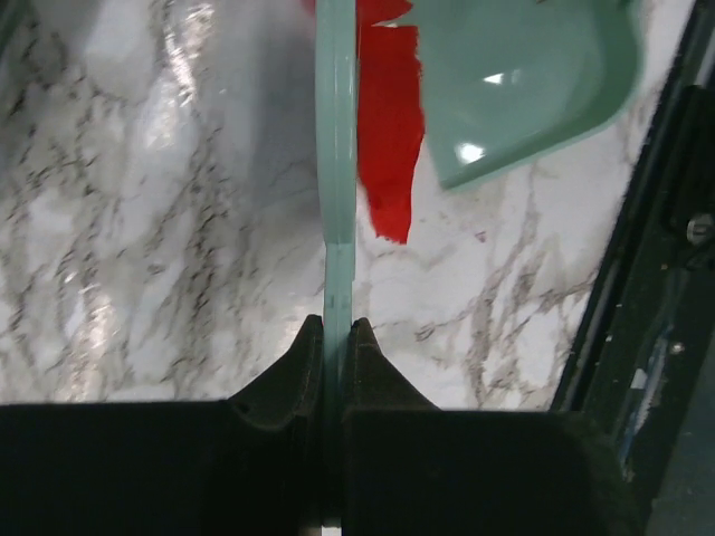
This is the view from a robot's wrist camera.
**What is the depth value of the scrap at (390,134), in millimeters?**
about 234 mm

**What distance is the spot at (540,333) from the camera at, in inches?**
about 11.8 in

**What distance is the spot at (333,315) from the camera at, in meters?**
about 0.121 m

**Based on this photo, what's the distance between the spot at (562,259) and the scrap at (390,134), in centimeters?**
about 15.3 cm

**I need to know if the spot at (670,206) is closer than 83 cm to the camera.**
yes

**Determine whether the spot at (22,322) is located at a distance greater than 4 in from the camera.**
yes

